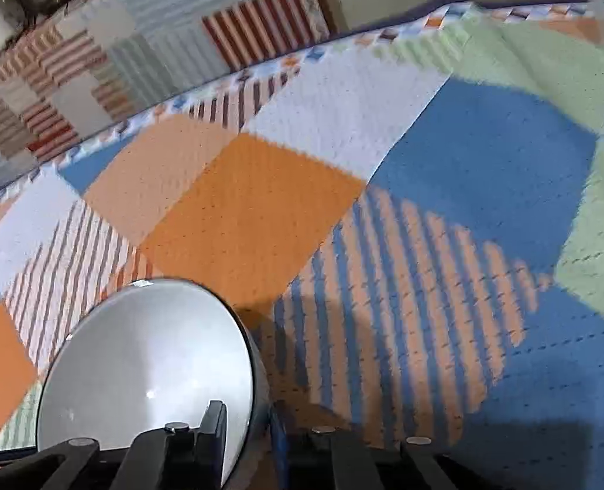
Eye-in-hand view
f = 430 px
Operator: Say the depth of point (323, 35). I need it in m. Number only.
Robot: 1.047
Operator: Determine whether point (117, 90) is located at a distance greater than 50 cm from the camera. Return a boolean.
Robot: true
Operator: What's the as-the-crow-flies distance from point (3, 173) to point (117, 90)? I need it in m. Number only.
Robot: 0.560
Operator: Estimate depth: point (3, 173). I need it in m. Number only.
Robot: 1.250
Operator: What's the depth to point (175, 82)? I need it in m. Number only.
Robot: 1.115
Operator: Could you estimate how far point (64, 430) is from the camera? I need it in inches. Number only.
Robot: 6.1
